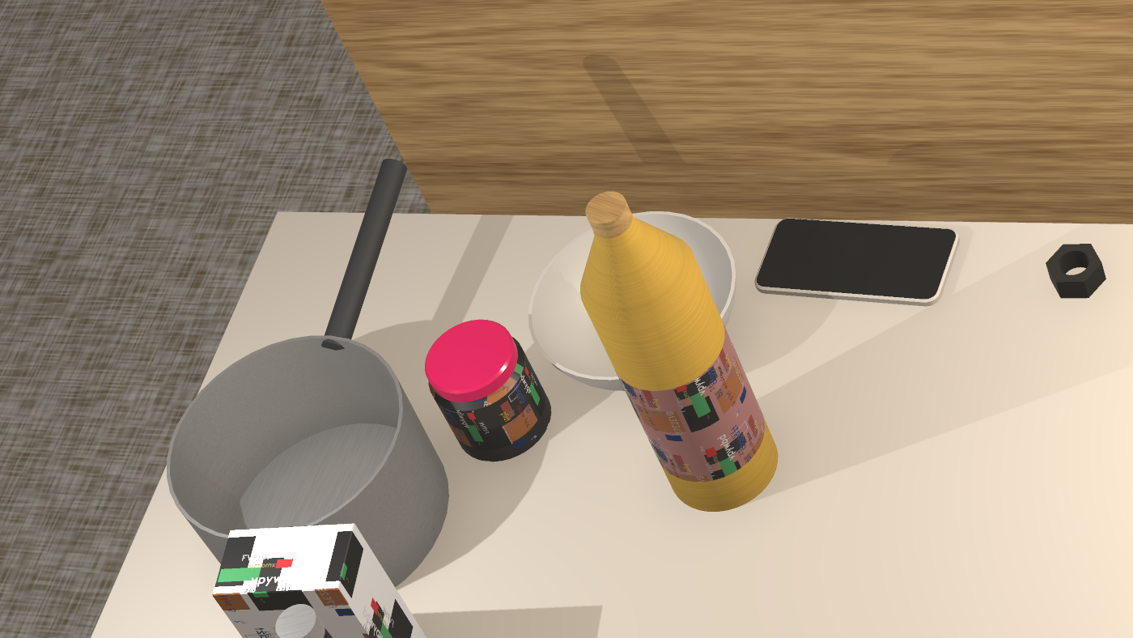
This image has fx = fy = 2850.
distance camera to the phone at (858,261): 7.6 feet
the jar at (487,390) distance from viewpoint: 7.4 feet
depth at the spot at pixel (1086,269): 7.3 feet
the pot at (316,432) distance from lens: 7.8 feet
